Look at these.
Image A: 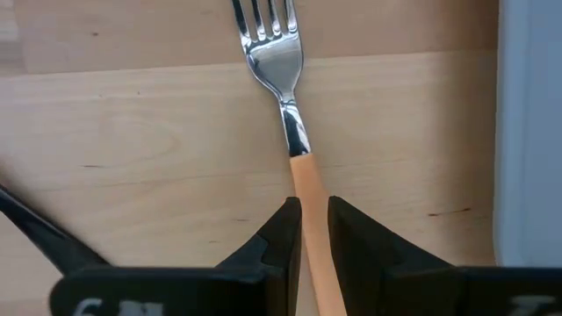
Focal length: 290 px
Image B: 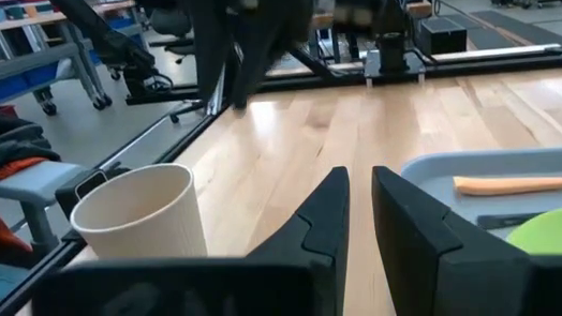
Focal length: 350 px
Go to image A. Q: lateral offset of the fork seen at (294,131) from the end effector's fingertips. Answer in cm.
Left 0.5 cm.

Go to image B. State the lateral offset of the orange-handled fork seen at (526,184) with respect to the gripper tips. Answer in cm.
Right 19.0 cm.

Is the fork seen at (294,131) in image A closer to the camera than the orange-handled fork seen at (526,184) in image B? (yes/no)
Yes.

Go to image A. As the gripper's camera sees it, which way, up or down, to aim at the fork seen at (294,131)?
Up.

